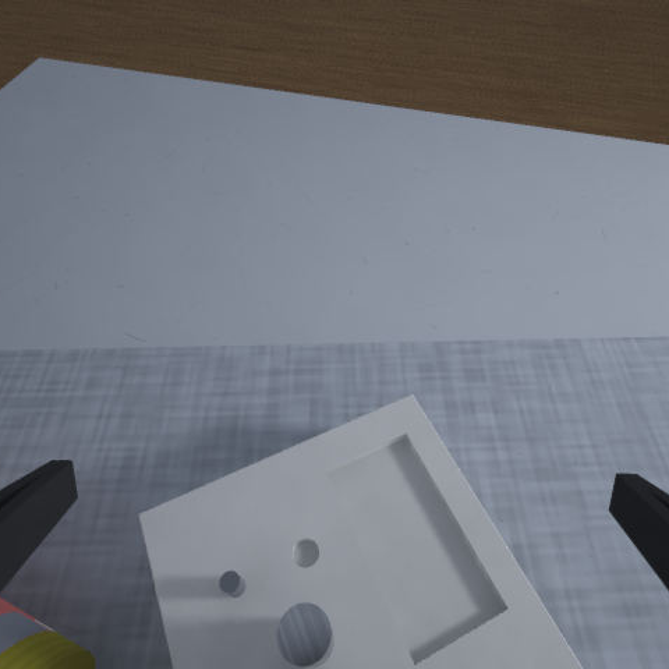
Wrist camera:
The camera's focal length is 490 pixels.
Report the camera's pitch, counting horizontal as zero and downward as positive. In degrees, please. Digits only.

55

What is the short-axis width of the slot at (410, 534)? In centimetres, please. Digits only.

4

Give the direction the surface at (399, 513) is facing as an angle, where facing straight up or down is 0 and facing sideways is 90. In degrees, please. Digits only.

0

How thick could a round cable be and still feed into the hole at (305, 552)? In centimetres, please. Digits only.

1

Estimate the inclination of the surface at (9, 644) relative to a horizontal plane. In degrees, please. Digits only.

56

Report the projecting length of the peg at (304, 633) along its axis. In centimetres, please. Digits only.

4

